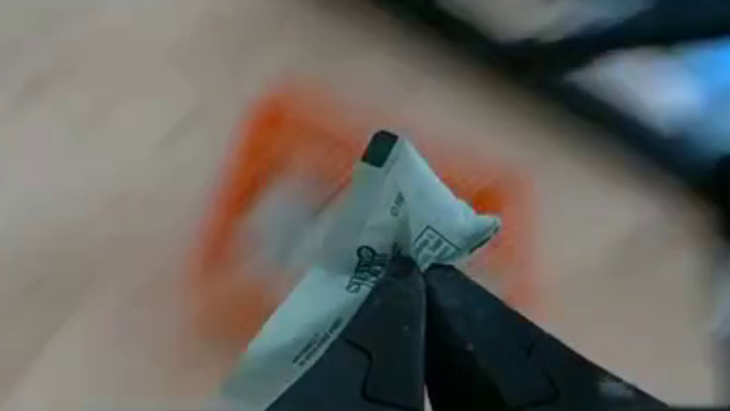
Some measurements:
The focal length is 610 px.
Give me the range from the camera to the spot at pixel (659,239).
42.7 centimetres
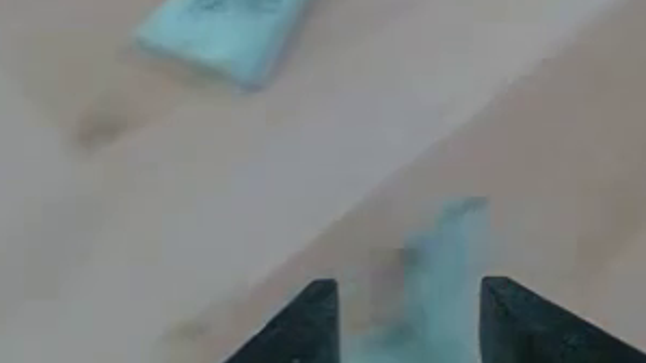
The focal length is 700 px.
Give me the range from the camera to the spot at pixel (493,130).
18.4 centimetres
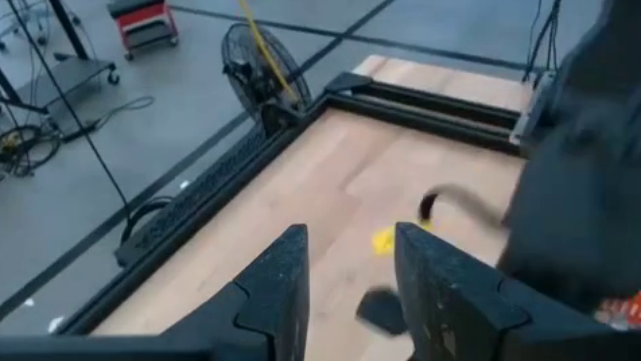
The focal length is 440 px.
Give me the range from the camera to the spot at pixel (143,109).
248.0 centimetres
